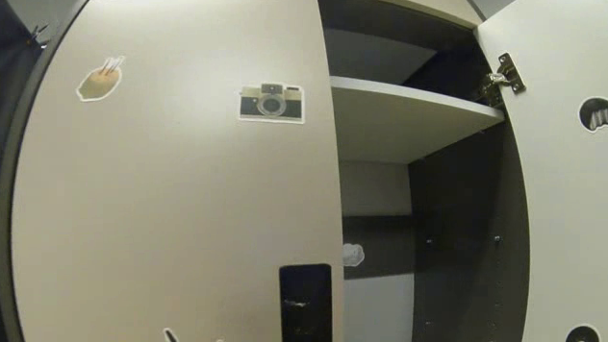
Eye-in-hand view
### Tell me the distance from the camera to the metal hinge at (x=500, y=82).
The depth is 318 millimetres.

### Let me know how far beyond point (x=144, y=300) point (x=133, y=95) sits along the viewing direction.
Point (x=133, y=95) is farther by 40 millimetres.

### Tell which is farther away: point (x=380, y=98) or point (x=392, y=334).
Point (x=392, y=334) is farther.

### What's the distance to point (x=123, y=94) from the camera position?
I'd say 203 millimetres.

### How far off is point (x=423, y=129) from the metal hinge at (x=500, y=82)?
About 133 millimetres.

### Say which is more distant from the camera: point (x=423, y=129) or point (x=48, y=174).
Point (x=423, y=129) is the more distant one.

